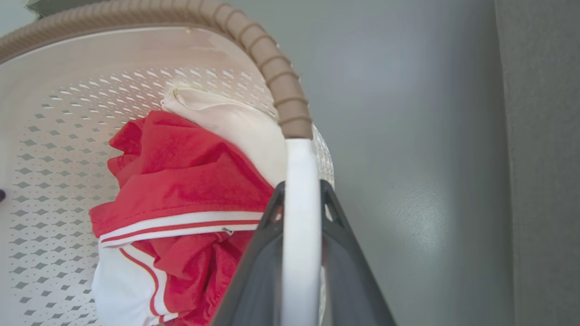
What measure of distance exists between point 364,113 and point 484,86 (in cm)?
13.3

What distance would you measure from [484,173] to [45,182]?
16.63 inches

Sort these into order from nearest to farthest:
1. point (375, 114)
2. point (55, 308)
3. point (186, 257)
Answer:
1. point (186, 257)
2. point (55, 308)
3. point (375, 114)

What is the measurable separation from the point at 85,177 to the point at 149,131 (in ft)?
0.407

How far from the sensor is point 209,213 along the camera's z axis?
6.46 inches

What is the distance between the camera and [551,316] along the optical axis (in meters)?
0.151

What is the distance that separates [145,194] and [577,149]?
0.261 m

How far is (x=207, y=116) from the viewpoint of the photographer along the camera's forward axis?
0.183 meters

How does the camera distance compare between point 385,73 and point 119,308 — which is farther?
point 385,73

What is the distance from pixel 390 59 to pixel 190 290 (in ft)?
1.021

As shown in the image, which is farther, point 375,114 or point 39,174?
point 375,114

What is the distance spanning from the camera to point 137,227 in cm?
16.7

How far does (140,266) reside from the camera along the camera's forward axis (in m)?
0.193

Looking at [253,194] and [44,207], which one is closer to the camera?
[253,194]

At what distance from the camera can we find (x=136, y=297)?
189 millimetres

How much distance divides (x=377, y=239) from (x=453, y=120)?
156mm

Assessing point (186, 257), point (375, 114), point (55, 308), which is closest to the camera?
point (186, 257)

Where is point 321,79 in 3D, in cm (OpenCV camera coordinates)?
(4.1, -10.8, 34.0)

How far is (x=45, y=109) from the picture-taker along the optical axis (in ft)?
0.670

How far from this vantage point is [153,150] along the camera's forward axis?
0.184m

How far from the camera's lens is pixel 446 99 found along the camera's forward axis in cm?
29.0

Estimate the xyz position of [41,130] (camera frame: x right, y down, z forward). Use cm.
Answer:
(-20.8, -2.7, 21.5)

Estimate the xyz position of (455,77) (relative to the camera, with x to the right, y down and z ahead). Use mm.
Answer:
(187, -96, 291)
